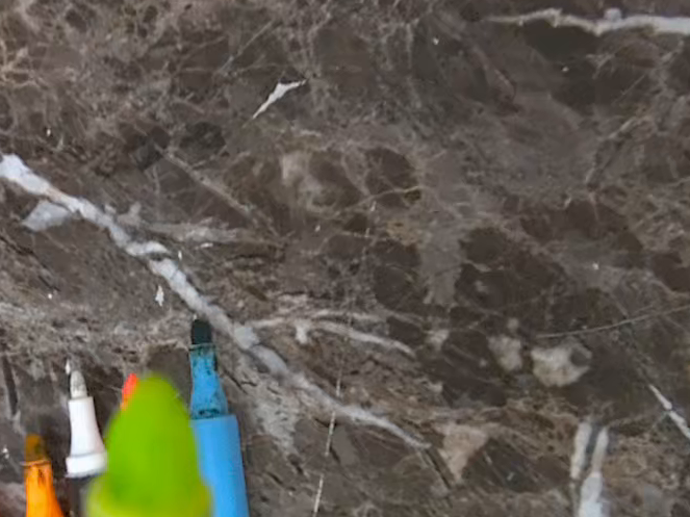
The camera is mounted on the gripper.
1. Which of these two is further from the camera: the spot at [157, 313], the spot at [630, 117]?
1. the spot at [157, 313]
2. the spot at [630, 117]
2.
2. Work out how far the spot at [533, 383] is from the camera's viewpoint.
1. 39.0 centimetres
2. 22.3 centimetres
2.
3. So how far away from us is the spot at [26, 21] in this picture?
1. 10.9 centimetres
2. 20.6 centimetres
2.
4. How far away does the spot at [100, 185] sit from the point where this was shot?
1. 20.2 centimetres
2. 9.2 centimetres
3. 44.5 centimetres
1.
